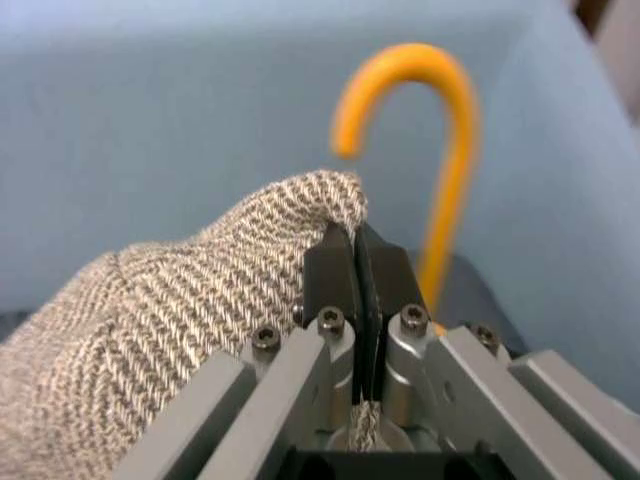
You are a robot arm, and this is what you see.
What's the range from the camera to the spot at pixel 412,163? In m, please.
Around 0.575 metres

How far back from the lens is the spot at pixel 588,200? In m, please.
Around 0.421 metres

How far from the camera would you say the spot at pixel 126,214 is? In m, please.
Around 0.558 metres

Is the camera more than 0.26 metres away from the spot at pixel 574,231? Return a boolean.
True

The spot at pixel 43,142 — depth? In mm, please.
Around 467 millimetres

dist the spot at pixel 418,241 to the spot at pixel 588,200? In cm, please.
Around 29.2 centimetres

